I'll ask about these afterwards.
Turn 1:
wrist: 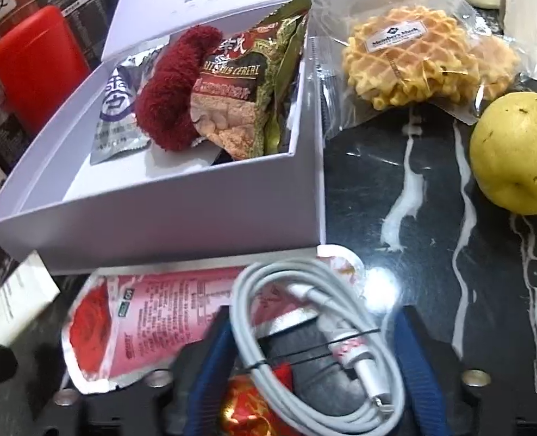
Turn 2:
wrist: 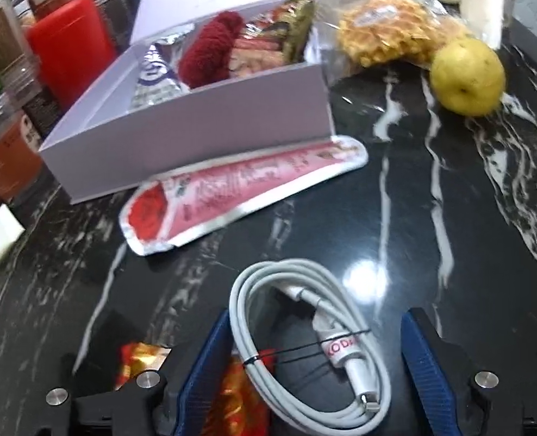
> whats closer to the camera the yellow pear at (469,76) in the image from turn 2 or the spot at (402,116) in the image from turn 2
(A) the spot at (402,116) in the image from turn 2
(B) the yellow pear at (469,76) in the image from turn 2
(B)
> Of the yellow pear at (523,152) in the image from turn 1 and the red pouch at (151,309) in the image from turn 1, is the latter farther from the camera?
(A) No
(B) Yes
(B)
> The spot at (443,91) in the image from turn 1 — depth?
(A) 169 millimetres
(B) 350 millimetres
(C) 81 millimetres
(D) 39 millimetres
(A)
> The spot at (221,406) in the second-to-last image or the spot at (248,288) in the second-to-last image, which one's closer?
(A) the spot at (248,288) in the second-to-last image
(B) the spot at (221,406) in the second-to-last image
(B)
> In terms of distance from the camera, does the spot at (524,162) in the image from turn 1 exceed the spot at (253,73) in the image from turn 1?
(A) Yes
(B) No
(B)
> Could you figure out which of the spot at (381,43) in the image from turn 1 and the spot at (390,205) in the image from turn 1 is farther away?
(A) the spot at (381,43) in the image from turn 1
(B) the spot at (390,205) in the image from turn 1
(A)
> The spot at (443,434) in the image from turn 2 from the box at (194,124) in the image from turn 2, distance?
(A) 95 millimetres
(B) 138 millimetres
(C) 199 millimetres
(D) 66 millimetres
(C)
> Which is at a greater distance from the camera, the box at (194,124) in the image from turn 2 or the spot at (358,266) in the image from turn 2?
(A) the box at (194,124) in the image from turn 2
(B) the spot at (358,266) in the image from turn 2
(A)
